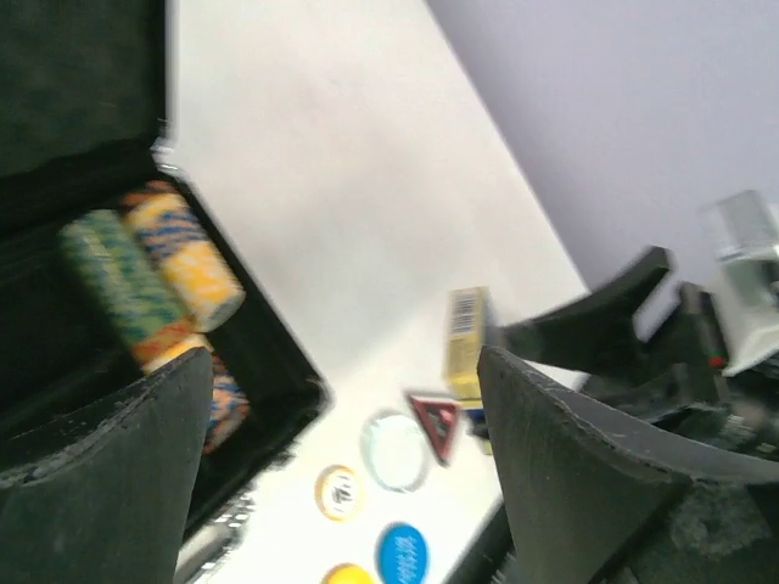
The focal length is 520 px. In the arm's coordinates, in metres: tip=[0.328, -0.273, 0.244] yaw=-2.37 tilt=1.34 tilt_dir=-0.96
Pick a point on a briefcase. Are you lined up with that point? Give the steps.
Briefcase: pixel (1, 100)
Going straight down, the gripper lands at: (130, 444)
Error right in the picture ≈ -0.110 m
Error up in the picture ≈ 0.153 m
Picture right, in the arm's axes = (cos(yaw), sin(yaw)) = (cos(-2.37), sin(-2.37)) = (-0.717, -0.697)
Picture up, in the arm's axes = (-sin(yaw), cos(yaw)) = (0.697, -0.717)
Move = error right × picture right + error up × picture up = -0.110 × (-0.717, -0.697) + 0.153 × (0.697, -0.717) = (0.186, -0.033) m
Target = tip + move = (0.328, -0.273) + (0.186, -0.033) = (0.514, -0.306) m
Length of the move = √(0.186² + (-0.033)²) = 0.189 m
Lined up (within 0.02 m)? 0.189 ≥ 0.02, so no
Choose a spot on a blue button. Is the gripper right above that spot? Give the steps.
Blue button: pixel (403, 556)
Going straight down, the gripper lands at: (130, 444)
Error right in the picture ≈ 0.220 m
Error up in the picture ≈ -0.071 m
Picture right, in the arm's axes = (cos(yaw), sin(yaw)) = (cos(-2.37), sin(-2.37)) = (-0.717, -0.697)
Picture up, in the arm's axes = (-sin(yaw), cos(yaw)) = (0.697, -0.717)
Move = error right × picture right + error up × picture up = 0.220 × (-0.717, -0.697) + (-0.071) × (0.697, -0.717) = (-0.207, -0.102) m
Target = tip + move = (0.328, -0.273) + (-0.207, -0.102) = (0.121, -0.375) m
Length of the move = √((-0.207)² + (-0.102)²) = 0.231 m
Lined up (within 0.02 m)? 0.231 ≥ 0.02, so no
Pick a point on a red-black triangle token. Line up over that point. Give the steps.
Red-black triangle token: pixel (436, 408)
Going straight down, the gripper lands at: (130, 444)
Error right in the picture ≈ 0.260 m
Error up in the picture ≈ 0.051 m
Picture right, in the arm's axes = (cos(yaw), sin(yaw)) = (cos(-2.37), sin(-2.37)) = (-0.717, -0.697)
Picture up, in the arm's axes = (-sin(yaw), cos(yaw)) = (0.697, -0.717)
Move = error right × picture right + error up × picture up = 0.260 × (-0.717, -0.697) + 0.051 × (0.697, -0.717) = (-0.151, -0.218) m
Target = tip + move = (0.328, -0.273) + (-0.151, -0.218) = (0.177, -0.491) m
Length of the move = √((-0.151)² + (-0.218)²) = 0.265 m
Already lined up (within 0.02 m)? 0.265 ≥ 0.02, so no
